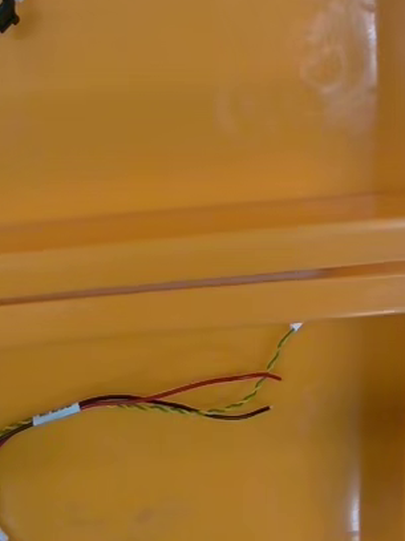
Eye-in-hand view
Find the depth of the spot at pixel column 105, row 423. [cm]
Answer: 24.8
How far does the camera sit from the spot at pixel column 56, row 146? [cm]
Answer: 22.6
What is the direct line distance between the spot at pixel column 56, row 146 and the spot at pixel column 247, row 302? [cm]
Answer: 11.1
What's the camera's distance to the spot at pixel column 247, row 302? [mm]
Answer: 179
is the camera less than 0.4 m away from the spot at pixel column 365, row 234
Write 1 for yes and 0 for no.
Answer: 1
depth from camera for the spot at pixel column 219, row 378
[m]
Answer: 0.250
